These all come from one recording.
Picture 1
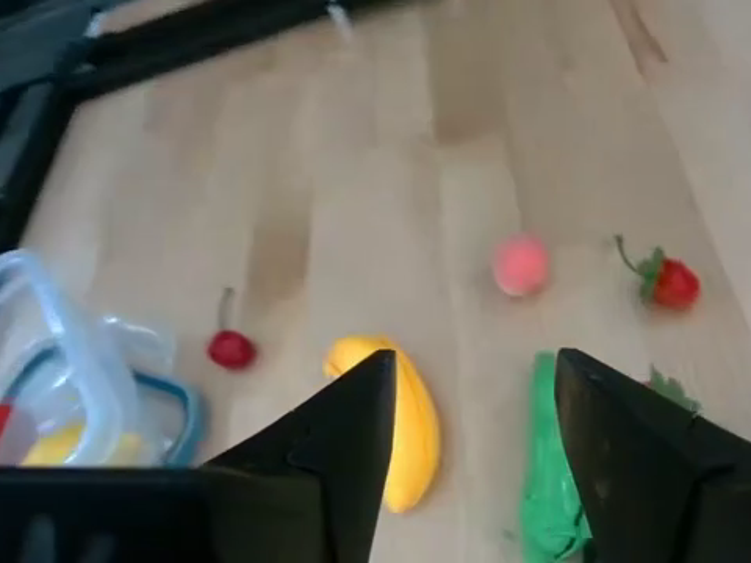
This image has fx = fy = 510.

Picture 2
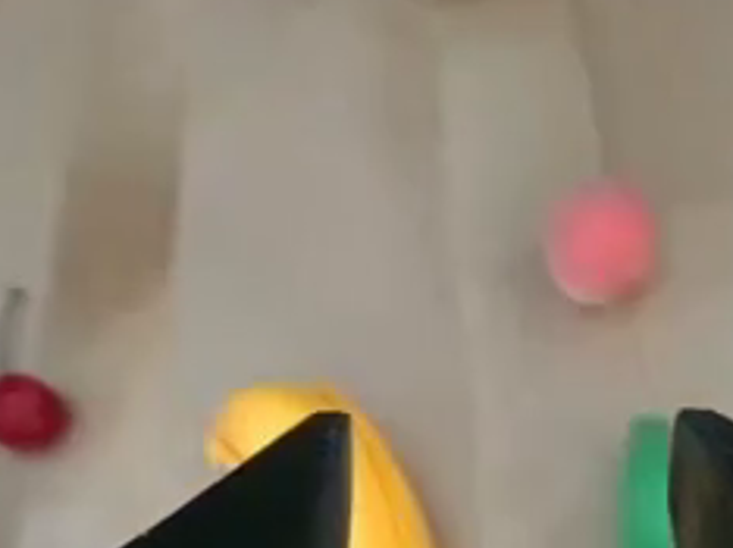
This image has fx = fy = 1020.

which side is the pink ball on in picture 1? right
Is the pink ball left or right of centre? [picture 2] right
